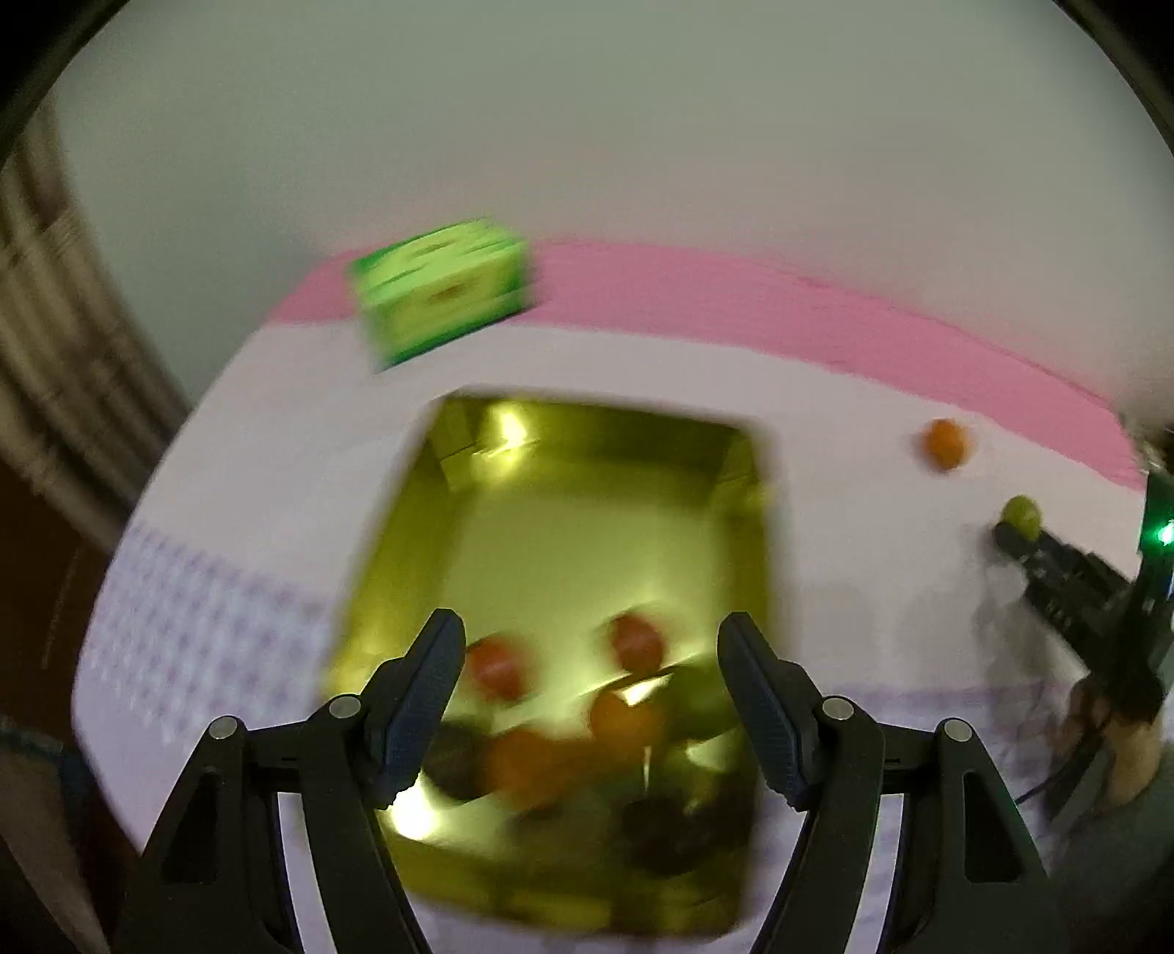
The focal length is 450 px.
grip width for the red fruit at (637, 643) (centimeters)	2.9
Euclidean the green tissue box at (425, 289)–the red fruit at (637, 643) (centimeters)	26.7
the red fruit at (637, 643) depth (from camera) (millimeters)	178
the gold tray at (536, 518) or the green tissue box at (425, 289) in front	gold tray
